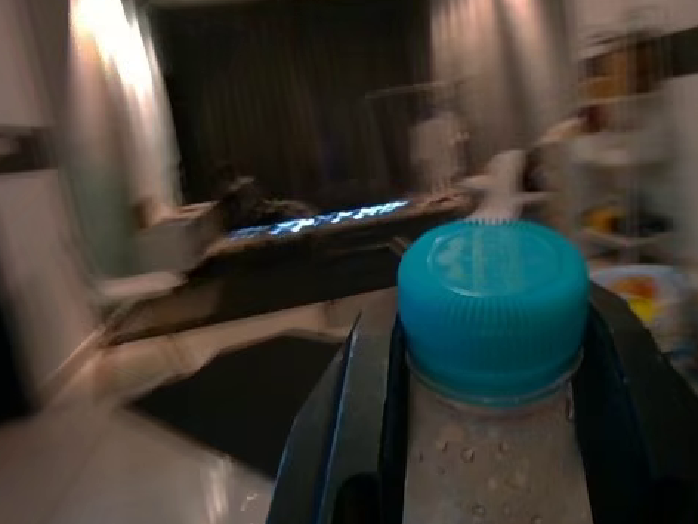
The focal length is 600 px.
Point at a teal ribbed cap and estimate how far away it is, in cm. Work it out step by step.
Position in the image: (490, 292)
Opposite edges: (400, 312), (586, 312)
Span in the image = 586 - 400 = 186 px
Real span ≈ 2.5 cm
Distance from the camera = focal length × real span / span in the image = 600 × 2.5 / 186 = 8.1 cm
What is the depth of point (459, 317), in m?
0.077
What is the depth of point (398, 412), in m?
0.077
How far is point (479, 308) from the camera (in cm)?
7.6
